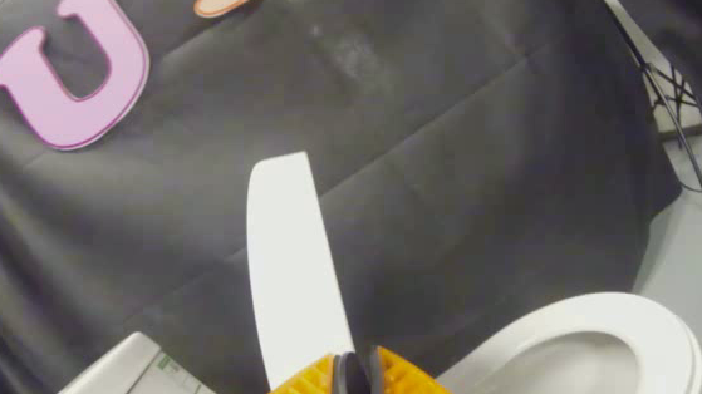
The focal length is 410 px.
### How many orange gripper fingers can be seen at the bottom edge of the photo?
Two orange gripper fingers can be seen.

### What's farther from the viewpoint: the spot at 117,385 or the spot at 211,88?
spot at 211,88

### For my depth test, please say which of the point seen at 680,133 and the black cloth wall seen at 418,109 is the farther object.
point seen at 680,133

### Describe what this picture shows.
A gripper with orange fingers is over a dark cloth, with a long white blade-shaped piece in front of it, a white oval ring-shaped object at lower right, a white device at lower left and a pinkish-purple letter U at upper left.

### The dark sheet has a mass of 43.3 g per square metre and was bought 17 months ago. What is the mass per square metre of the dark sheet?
The dark sheet has a mass of 43.3 g per square metre.

